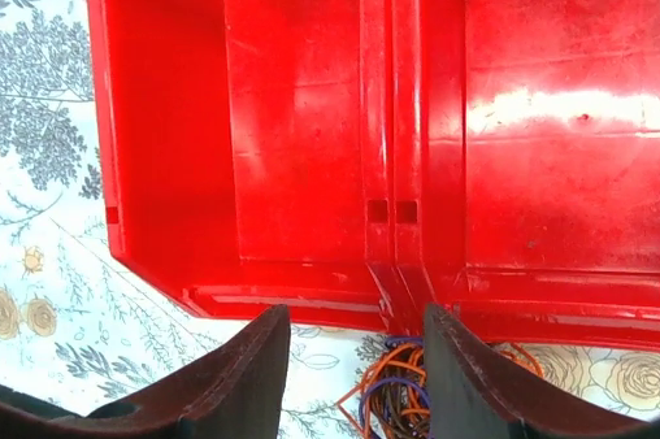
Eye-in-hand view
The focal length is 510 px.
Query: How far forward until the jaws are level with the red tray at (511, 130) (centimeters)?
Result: 10.0 cm
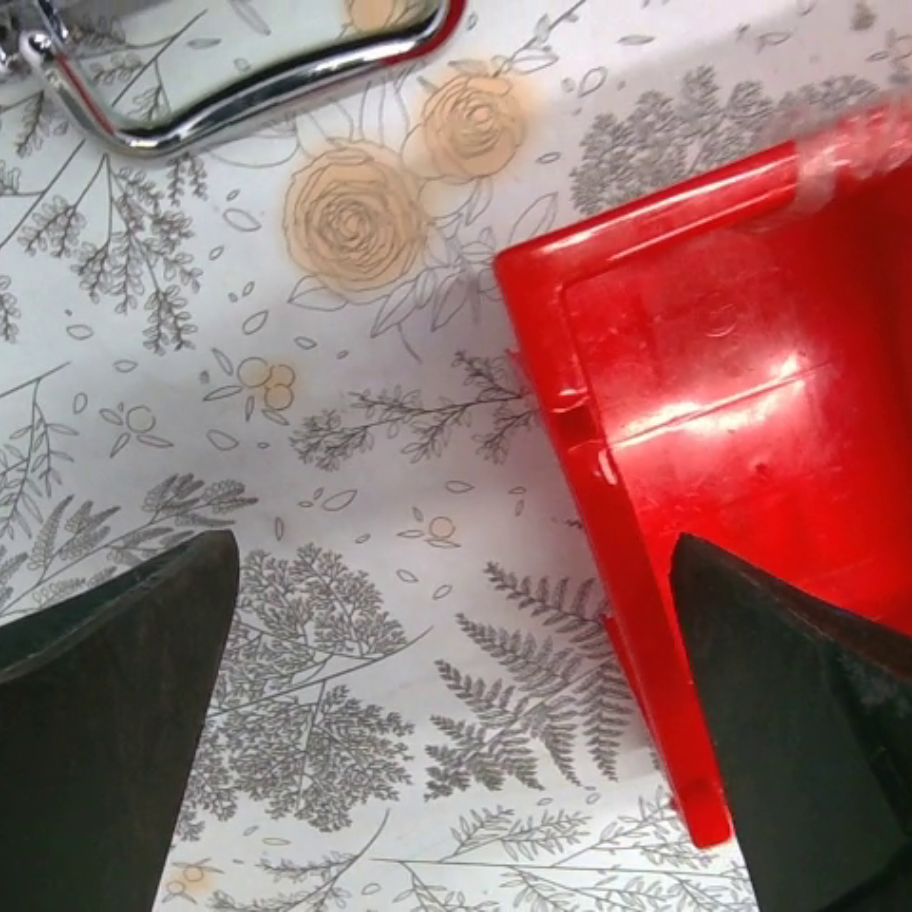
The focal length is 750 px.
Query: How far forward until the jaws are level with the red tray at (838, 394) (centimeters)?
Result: 7.5 cm
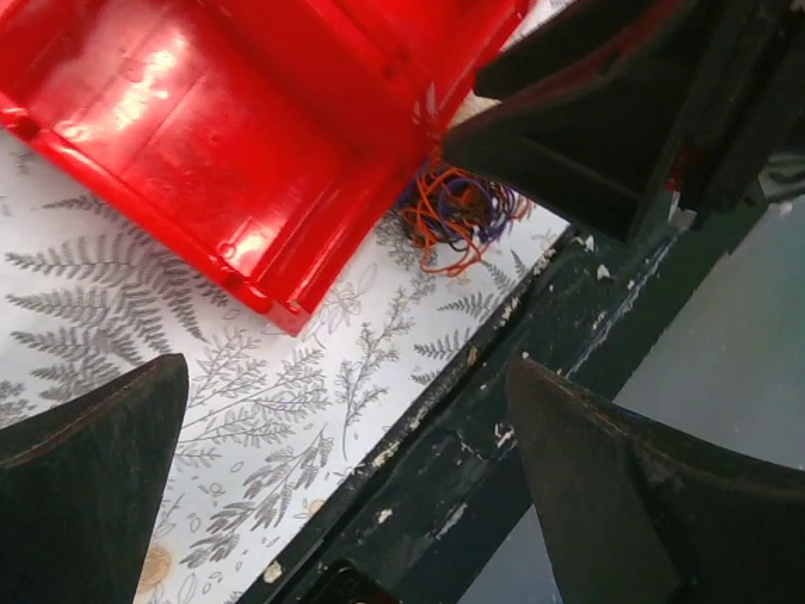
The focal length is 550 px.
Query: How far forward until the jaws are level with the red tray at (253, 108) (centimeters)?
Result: 18.2 cm
